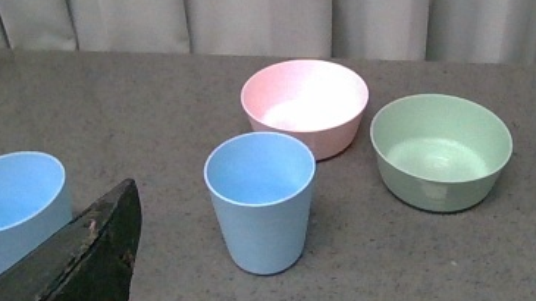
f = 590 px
Estimate how much forward motion is left before the fingertips draw level with the cup at column 259, row 173.
Options: 102.9cm | 27.2cm | 52.9cm
Answer: 27.2cm
On which side, left or right, of the fingers is the cup at column 259, row 173?
Options: left | right
Answer: left
